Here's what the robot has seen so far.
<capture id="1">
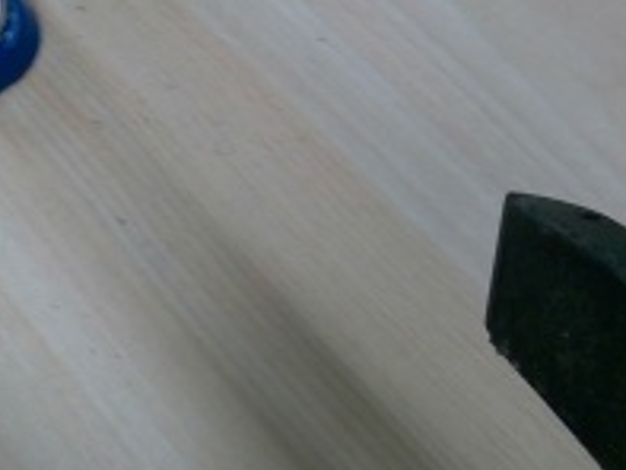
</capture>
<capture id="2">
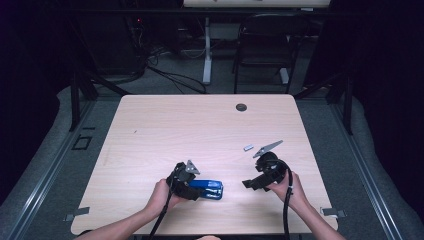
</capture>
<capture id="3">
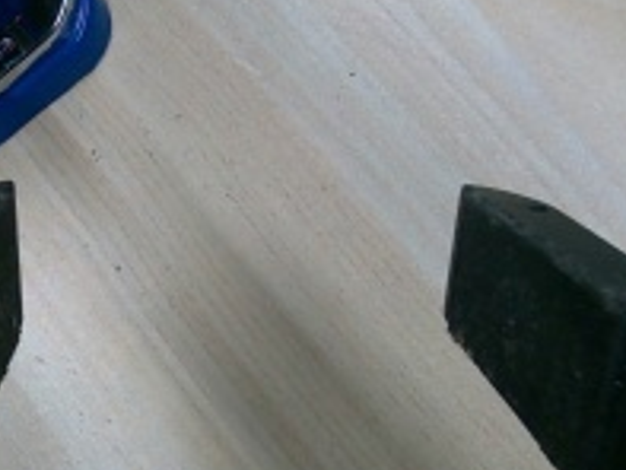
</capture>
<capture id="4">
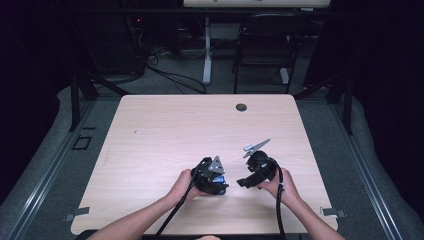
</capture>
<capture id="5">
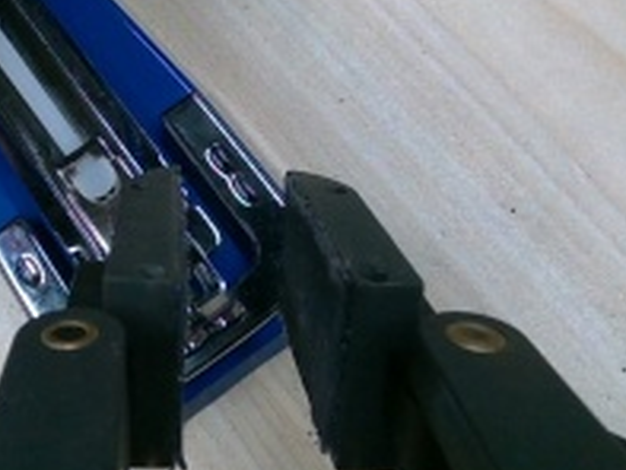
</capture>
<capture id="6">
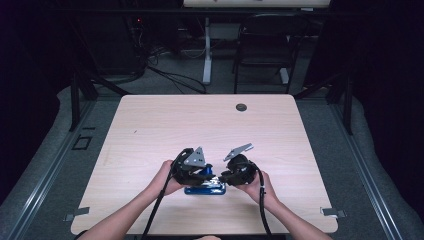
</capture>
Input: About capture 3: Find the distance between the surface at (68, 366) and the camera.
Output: 5.6 in.
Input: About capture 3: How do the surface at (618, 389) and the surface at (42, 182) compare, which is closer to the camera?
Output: The surface at (618, 389).
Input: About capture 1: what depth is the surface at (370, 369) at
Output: 6.2 in.
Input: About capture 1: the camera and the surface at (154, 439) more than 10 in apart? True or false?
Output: False.
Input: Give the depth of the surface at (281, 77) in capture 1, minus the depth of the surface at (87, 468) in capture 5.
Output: 4.7 in.
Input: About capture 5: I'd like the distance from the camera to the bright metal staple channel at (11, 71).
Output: 5.1 in.
